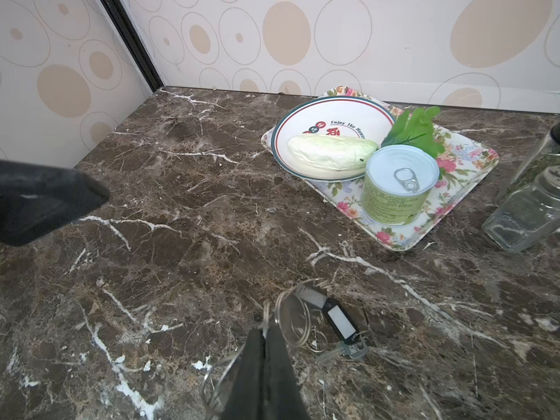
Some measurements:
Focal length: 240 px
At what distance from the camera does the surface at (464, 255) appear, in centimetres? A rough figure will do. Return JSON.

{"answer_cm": 28}

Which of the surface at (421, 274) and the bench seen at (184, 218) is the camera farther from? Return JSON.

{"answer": "bench seen at (184, 218)"}

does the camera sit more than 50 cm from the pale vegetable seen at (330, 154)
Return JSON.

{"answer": false}

